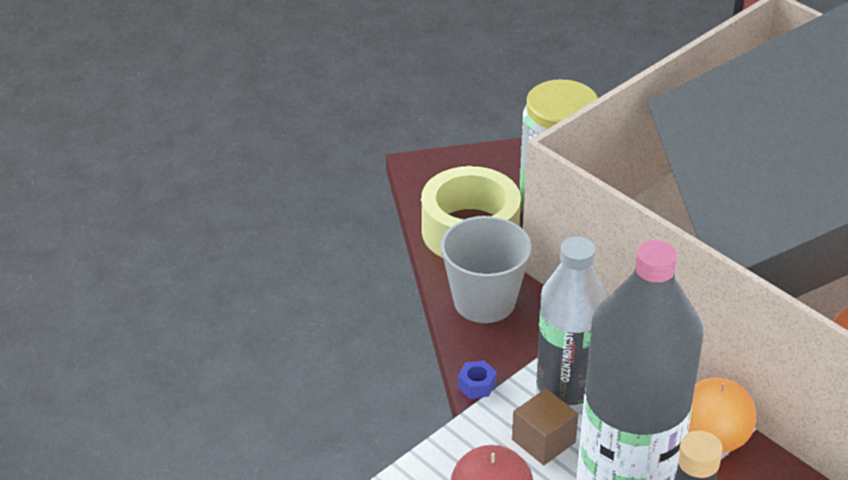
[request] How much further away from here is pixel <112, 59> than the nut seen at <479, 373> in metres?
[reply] 1.77 m.
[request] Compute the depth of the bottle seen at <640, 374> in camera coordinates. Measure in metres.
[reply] 1.13 m.
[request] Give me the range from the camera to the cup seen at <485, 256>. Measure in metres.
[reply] 1.52 m.
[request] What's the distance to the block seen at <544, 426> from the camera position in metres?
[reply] 1.33 m.
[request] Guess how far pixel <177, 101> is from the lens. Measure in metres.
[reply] 3.07 m.
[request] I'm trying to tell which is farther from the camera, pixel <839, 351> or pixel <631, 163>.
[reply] Pixel <631, 163>.
